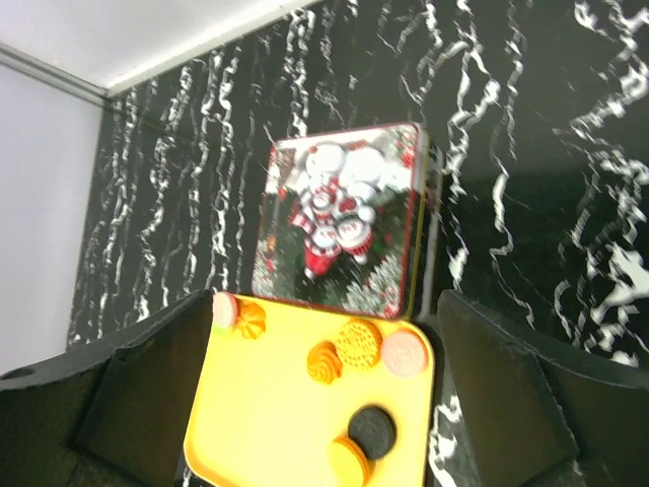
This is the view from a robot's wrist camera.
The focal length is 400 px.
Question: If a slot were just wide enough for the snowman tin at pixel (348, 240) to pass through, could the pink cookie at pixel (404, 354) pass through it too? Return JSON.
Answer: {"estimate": "yes"}

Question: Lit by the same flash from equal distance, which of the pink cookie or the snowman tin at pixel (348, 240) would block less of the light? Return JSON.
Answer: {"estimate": "the pink cookie"}

